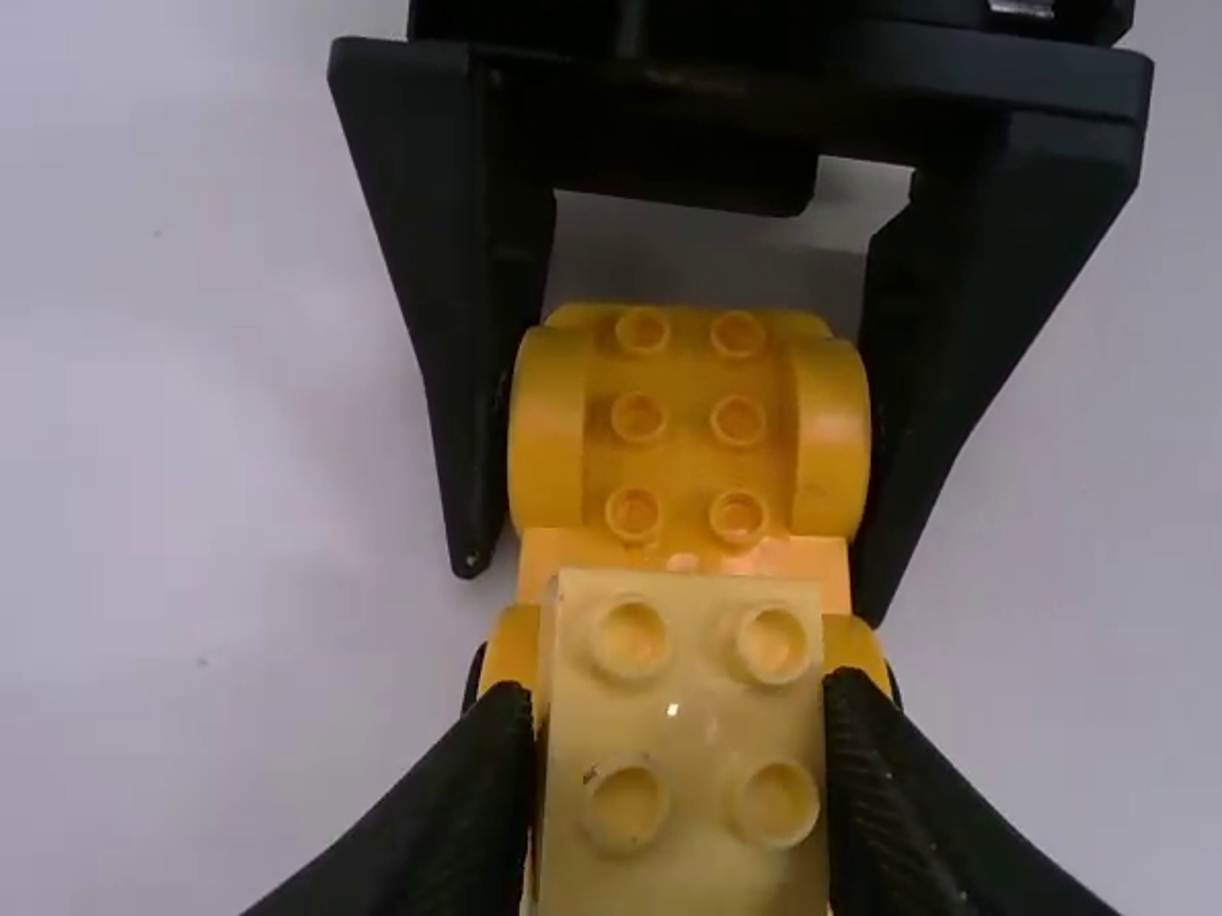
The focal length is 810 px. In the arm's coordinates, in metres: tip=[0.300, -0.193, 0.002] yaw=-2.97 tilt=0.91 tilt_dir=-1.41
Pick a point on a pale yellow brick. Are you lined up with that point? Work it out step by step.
Pale yellow brick: at (689, 738)
Where the gripper would land, going straight down: (678, 721)
Error right in the image ≈ 0.001 m
Error up in the image ≈ -0.003 m
Image right, in the arm's axes = (cos(yaw), sin(yaw)) = (cos(-2.97), sin(-2.97)) = (-0.985, -0.171)
Image up, in the arm's axes = (-sin(yaw), cos(yaw)) = (0.171, -0.985)
Move = error right * image right + error up * image up = 0.001 * (-0.985, -0.171) + (-0.003) * (0.171, -0.985) = (-0.001, 0.003) m
New position = tip + move = (0.300, -0.193) + (-0.001, 0.003) = (0.299, -0.190) m
Length of the move = sqrt((-0.001)^2 + 0.003^2) = 0.003 m
Lined up (within 0.02 m)? 0.003 < 0.02, so yes
